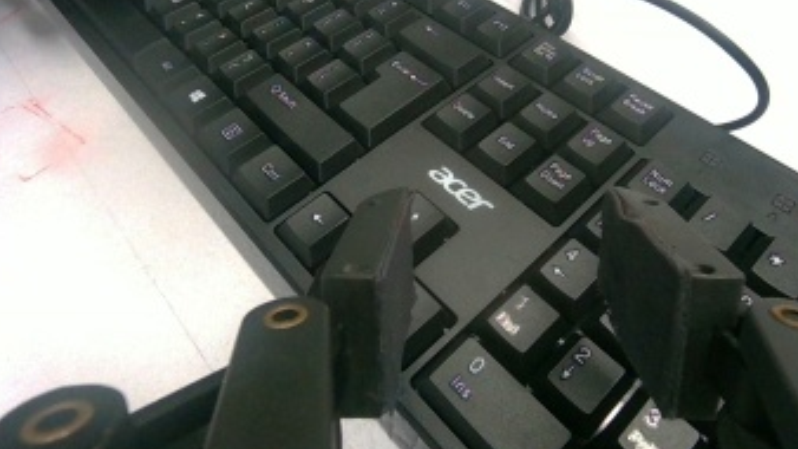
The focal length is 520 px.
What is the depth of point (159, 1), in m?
0.210
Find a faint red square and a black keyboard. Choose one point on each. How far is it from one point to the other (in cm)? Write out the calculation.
Faint red square: pixel (22, 138), depth ≈ 19.2 cm
Black keyboard: pixel (336, 79), depth ≈ 17.6 cm
Gap across the image ≈ 12.4 cm
Depth gap = 19.2 - 17.6 = 1.6 cm
Straight-line distance = sqrt(gap across the image^2 + depth gap^2) = sqrt(12.4^2 + 1.6^2) = 12.5 cm
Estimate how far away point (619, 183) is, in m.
0.150
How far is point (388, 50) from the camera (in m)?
0.186
